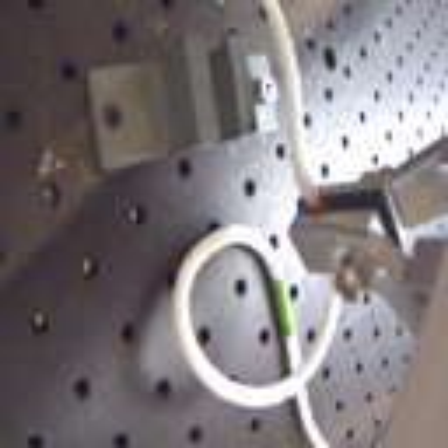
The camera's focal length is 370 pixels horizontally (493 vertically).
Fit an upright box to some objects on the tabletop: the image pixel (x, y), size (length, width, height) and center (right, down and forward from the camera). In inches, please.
gray metal bracket: [190, 96]; [3.4, 1.1, 1.1]; [-0.2, -1.5, 5.5] in
white cable: [257, 397]; [2.9, 2.2, 0.9]; [0.5, 1.3, 6.1] in

